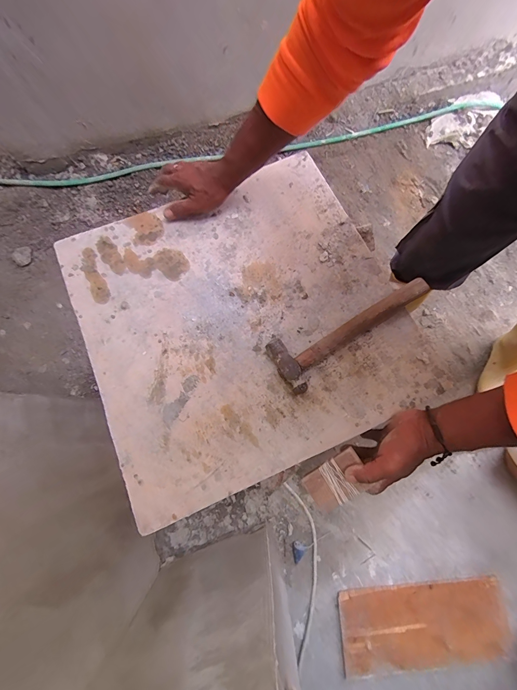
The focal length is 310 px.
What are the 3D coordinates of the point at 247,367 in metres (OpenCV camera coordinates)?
(-0.017, 0.033, 0.481)

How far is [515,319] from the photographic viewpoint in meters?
1.078

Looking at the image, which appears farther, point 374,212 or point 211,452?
point 374,212

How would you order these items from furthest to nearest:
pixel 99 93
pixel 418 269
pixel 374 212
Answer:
pixel 374 212, pixel 99 93, pixel 418 269

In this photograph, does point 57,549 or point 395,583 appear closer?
point 57,549

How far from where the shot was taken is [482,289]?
1.121 metres

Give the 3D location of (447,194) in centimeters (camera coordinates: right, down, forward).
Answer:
(35.1, -28.2, 55.6)

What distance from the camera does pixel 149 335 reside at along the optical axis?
0.495 metres

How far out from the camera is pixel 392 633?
874mm

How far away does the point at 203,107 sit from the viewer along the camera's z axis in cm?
113.6

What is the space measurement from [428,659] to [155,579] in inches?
30.17

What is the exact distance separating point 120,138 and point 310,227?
92.4cm

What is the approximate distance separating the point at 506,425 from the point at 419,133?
4.585 feet

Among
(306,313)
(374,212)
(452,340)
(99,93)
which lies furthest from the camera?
(374,212)

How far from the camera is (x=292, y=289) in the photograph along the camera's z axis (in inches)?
20.01

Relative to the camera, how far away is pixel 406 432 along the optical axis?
1.273 ft

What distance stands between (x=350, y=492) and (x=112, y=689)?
450 millimetres

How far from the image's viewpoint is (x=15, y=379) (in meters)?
1.025

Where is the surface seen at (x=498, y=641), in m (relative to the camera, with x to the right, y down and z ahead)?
(0.655, 0.805, 0.853)

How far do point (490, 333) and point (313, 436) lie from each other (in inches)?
38.49

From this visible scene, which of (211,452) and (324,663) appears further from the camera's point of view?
(324,663)

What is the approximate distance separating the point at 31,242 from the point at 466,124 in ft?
5.940

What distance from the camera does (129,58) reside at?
83.2 cm
